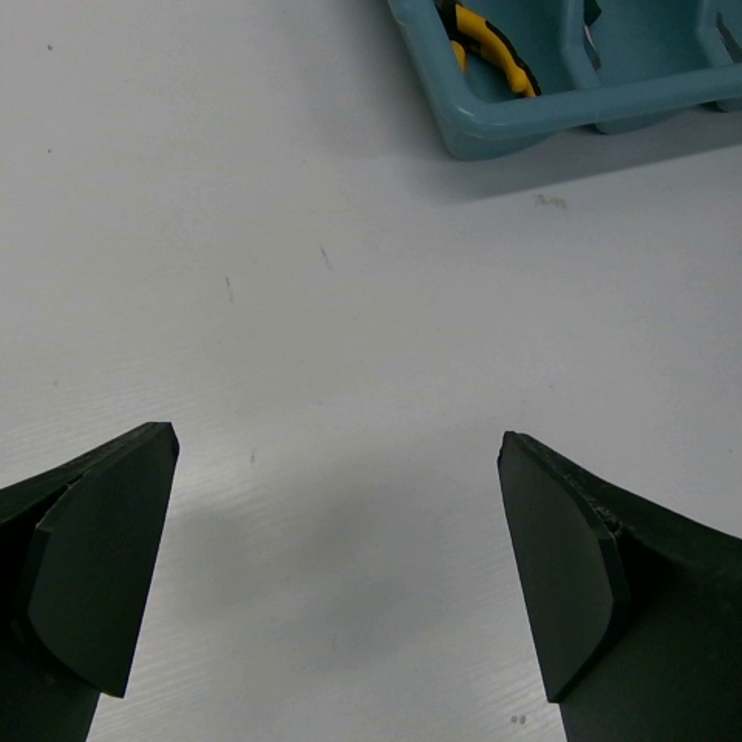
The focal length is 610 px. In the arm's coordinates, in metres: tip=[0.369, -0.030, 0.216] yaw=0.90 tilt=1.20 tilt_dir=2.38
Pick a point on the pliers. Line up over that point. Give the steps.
Pliers: pixel (472, 31)
Where the gripper would land: (268, 513)
Error right in the picture ≈ 0.121 m
Error up in the picture ≈ 0.326 m
Picture right, in the arm's axes = (cos(yaw), sin(yaw)) = (cos(0.90), sin(0.90)) = (0.622, 0.783)
Picture up, in the arm's axes = (-sin(yaw), cos(yaw)) = (-0.783, 0.622)
Move = error right × picture right + error up × picture up = 0.121 × (0.622, 0.783) + 0.326 × (-0.783, 0.622) = (-0.180, 0.298) m
Goal = tip + move = (0.369, -0.030) + (-0.180, 0.298) = (0.189, 0.268) m
Distance to move = √((-0.180)² + 0.298²) = 0.348 m
Lined up to begin with (within 0.02 m)? 0.348 ≥ 0.02, so no
